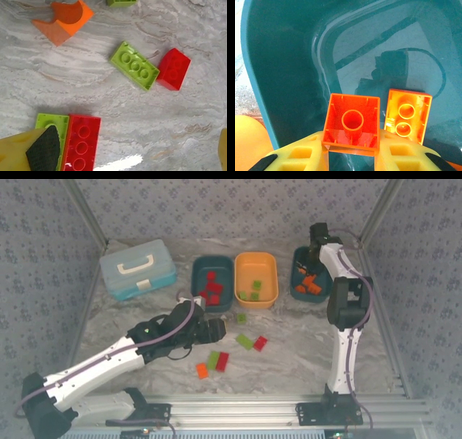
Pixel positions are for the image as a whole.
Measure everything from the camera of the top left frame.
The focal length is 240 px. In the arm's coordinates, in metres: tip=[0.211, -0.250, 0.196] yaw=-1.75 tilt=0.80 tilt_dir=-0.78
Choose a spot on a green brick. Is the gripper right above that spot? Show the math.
Green brick: pixel (63, 123)
Spot straight below the gripper: (52, 114)
Offset right in the picture ≈ 0.011 m
Offset up in the picture ≈ -0.010 m
Picture right, in the arm's axes = (cos(yaw), sin(yaw)) = (cos(-1.75), sin(-1.75)) = (-0.178, -0.984)
Picture up, in the arm's axes = (-sin(yaw), cos(yaw)) = (0.984, -0.178)
Move = offset right × picture right + offset up × picture up = 0.011 × (-0.178, -0.984) + (-0.010) × (0.984, -0.178) = (-0.012, -0.009) m
Goal = tip + move = (0.211, -0.250) + (-0.012, -0.009) = (0.199, -0.259) m
Length of the move = √((-0.012)² + (-0.009)²) = 0.015 m
Lined up (within 0.02 m)? 0.015 < 0.02, so yes
